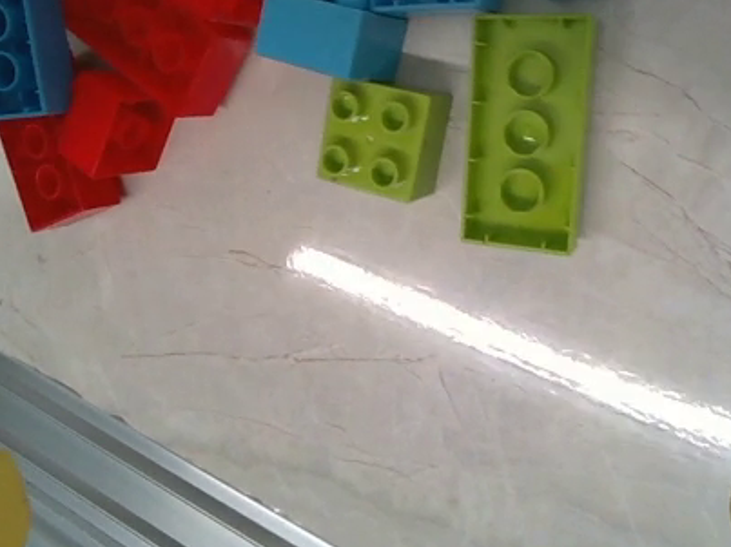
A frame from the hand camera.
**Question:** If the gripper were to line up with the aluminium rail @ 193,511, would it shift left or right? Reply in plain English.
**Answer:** Compared with the jaws, the aluminium rail @ 193,511 is off to the left.

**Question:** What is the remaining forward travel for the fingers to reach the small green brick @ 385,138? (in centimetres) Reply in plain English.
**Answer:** The forward offset of the small green brick @ 385,138 from the gripper's fingertips along the approach axis is 12.6cm.

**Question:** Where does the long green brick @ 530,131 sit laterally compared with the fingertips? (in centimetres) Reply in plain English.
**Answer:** Taken left-right from the claw, the long green brick @ 530,131 is located 4.4cm to the right.

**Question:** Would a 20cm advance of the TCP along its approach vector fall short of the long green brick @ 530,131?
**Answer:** no

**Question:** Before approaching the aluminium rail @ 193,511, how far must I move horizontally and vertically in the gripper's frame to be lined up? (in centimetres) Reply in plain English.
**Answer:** To line the gripper up with the aluminium rail @ 193,511 in its own frame, it should move 7.2cm to the left and 16.4cm down.

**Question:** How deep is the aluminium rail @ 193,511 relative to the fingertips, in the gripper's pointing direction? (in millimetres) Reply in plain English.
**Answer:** In the pointing direction, the distance still to close between the jaws and the aluminium rail @ 193,511 is 138mm.

